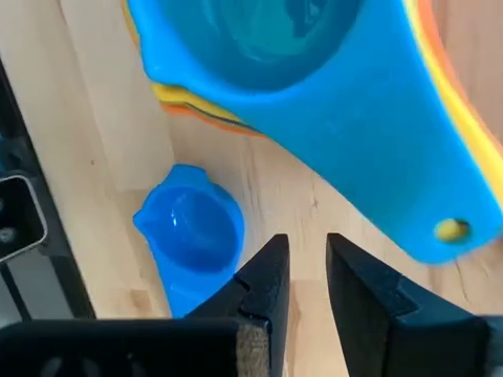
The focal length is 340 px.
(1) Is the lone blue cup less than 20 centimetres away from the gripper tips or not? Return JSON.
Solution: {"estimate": true}
